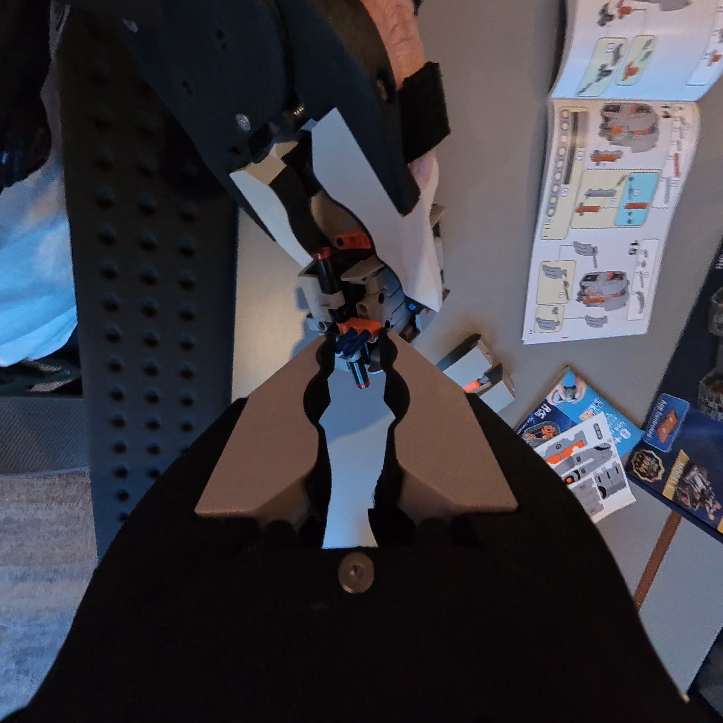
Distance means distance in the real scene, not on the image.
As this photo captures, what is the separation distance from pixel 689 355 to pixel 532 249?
189 mm

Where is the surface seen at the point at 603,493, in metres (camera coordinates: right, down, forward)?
(0.264, 0.144, 0.332)

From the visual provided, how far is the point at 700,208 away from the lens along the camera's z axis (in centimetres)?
26.4

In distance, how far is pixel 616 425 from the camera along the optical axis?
0.306 metres

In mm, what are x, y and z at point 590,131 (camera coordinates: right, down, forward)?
(171, -172, 227)

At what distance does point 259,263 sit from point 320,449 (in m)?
0.192

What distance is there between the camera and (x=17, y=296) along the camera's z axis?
236mm

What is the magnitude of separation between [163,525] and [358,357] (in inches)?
4.29

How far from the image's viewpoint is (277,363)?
0.251 meters

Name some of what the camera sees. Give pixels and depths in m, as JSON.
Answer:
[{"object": "open instruction booklet", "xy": [610, 196], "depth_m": 0.244}, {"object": "assembly", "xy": [375, 297], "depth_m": 0.146}, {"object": "dark perforated post", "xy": [144, 273], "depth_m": 0.203}]

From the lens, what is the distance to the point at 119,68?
174 millimetres

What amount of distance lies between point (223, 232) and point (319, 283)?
0.114 meters

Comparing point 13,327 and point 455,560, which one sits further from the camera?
point 13,327

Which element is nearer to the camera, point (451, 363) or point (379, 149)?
point (379, 149)

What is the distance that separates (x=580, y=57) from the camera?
8.11 inches

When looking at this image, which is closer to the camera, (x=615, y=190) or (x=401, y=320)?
(x=401, y=320)

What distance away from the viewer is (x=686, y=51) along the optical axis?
0.211 m

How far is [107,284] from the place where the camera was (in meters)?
0.201
